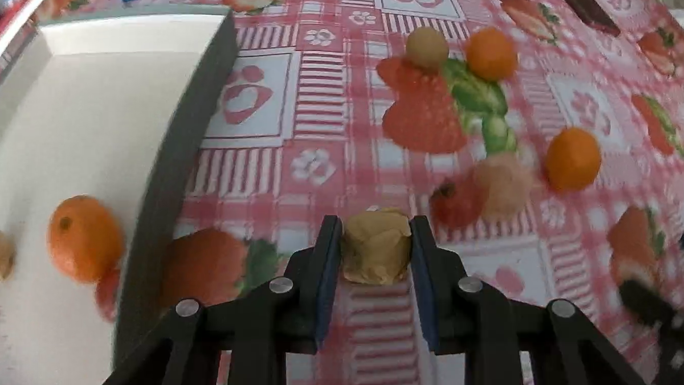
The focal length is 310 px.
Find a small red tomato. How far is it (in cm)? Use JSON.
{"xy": [456, 203], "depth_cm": 13.2}
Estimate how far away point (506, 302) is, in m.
0.065
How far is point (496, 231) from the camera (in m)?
0.140
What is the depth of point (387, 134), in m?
0.161
